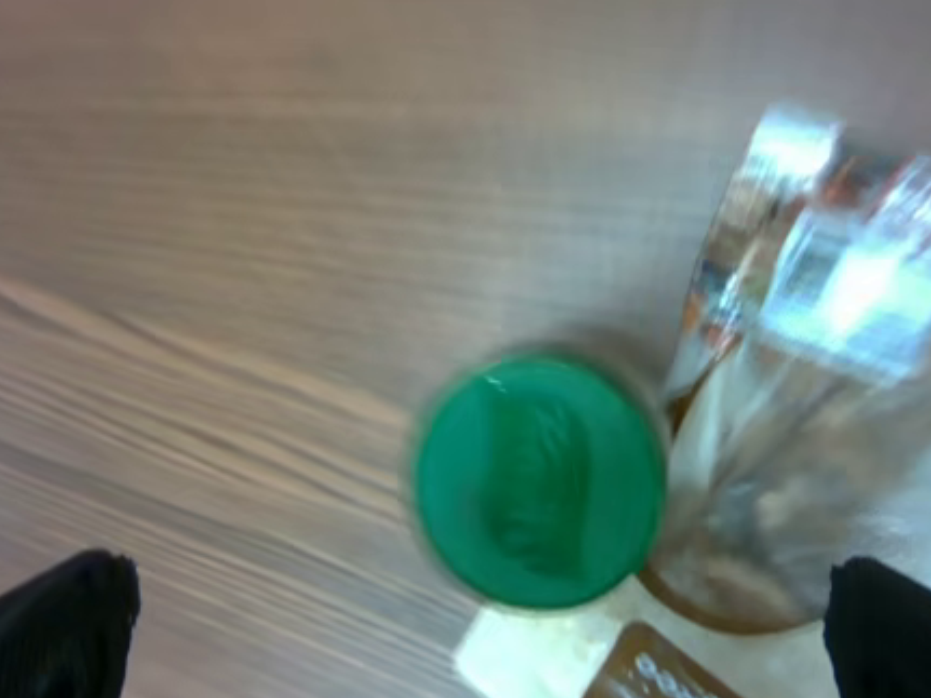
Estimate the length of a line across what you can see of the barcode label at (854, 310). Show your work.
Real size ≈ 4.0 cm
Edge pixels: (832, 366), (884, 240)
Size in the image = √((884 − 832)² + (366 − 240)²) = 136 px
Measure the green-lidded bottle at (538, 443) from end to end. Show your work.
Real size ≈ 6.3 cm
Edge pixels: (538, 353), (538, 608)
Size in the image = 608 − 353 = 255 px
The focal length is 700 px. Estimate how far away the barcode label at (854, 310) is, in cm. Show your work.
Depth = focal length × real size ÷ size in the image = 700 × 4.0 ÷ 136 = 20.6 cm
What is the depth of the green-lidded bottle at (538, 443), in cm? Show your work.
Depth = focal length × real size ÷ size in the image = 700 × 6.3 ÷ 255 = 17.3 cm
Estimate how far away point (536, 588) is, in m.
0.173
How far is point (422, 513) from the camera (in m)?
0.179
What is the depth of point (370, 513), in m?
0.271
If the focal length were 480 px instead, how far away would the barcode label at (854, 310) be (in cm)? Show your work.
Depth = focal length × real size ÷ size in the image = 480 × 4.0 ÷ 136 = 14.1 cm
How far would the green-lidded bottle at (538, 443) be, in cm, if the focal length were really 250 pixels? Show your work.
Depth = focal length × real size ÷ size in the image = 250 × 6.3 ÷ 255 = 6.2 cm
